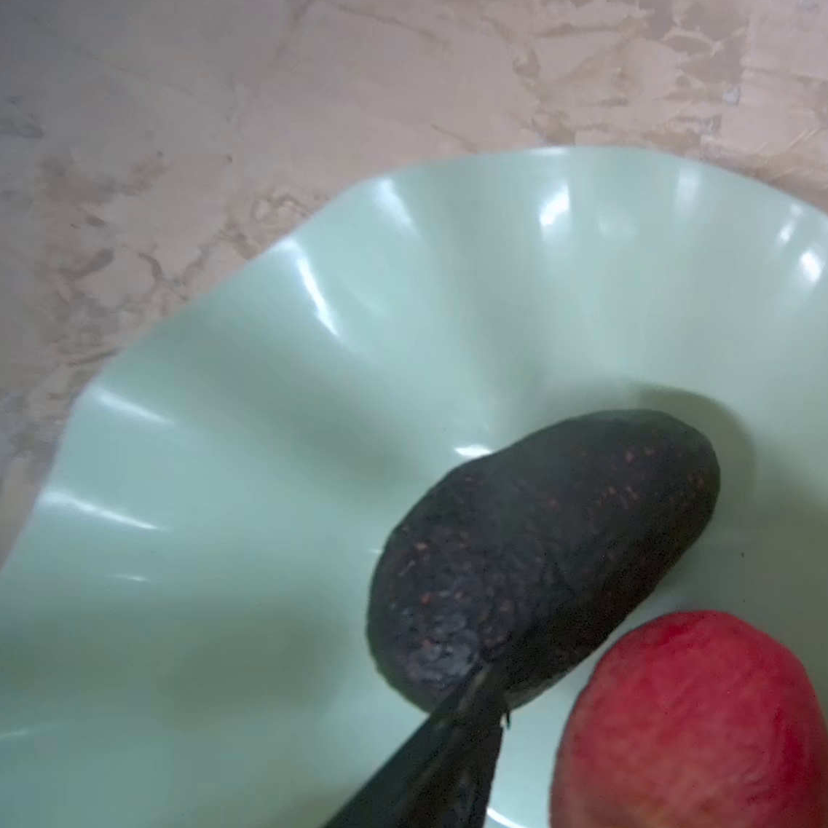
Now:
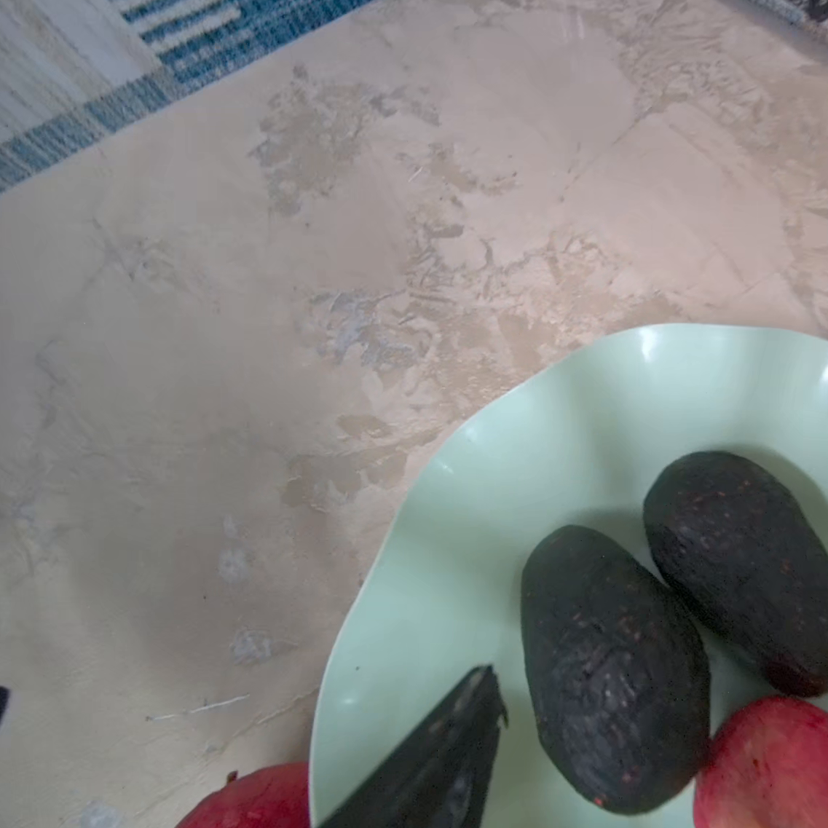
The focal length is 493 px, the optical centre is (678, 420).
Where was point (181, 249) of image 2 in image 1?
out of view
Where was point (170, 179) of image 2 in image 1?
out of view
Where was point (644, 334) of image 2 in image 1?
[278, 264]
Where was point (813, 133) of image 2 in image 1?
out of view
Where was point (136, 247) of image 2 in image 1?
out of view
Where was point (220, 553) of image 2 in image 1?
out of view
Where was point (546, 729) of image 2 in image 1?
moved
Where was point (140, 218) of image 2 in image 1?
out of view
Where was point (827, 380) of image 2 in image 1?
[552, 211]
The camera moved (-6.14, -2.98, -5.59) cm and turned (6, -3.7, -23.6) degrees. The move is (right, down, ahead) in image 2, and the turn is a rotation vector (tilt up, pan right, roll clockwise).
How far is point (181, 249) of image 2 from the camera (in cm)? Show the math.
In image 1: out of view, so can't triangulate
Depth ≈ 29.4 cm
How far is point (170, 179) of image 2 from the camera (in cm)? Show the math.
In image 1: out of view, so can't triangulate
Depth ≈ 31.7 cm
